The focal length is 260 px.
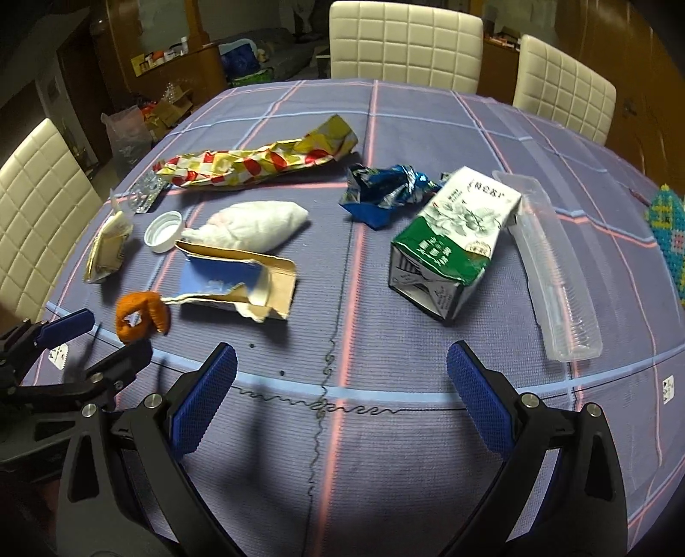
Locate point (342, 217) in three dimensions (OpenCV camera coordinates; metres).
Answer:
(0.000, -0.043, 0.195)

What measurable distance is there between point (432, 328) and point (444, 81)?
26.89 inches

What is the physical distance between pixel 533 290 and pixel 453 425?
0.106 metres

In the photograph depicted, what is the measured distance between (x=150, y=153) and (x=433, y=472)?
1.652 ft

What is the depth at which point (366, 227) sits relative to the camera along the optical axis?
0.619 ft

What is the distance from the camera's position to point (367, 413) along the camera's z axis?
4.73 inches

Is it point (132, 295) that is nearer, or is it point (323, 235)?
point (132, 295)

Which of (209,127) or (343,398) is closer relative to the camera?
(343,398)

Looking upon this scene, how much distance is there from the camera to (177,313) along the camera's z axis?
6.05 inches

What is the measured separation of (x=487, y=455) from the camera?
0.330 ft

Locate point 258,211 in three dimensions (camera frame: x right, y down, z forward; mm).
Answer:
(-57, -43, 169)

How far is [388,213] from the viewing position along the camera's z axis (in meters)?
0.180

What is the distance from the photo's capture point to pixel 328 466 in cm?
10.5

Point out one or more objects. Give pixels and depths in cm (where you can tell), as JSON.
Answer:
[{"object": "small white label", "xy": [668, 388]}, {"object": "clear plastic tray", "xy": [552, 266]}, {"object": "green milk carton", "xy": [454, 244], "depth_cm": 13.1}, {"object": "blue foil wrapper", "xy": [385, 193], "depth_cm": 18.1}]

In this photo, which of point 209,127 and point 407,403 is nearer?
point 407,403

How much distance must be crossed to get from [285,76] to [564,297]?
3745 millimetres

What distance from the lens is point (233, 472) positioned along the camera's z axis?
10.1 centimetres

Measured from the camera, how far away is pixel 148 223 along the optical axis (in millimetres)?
208
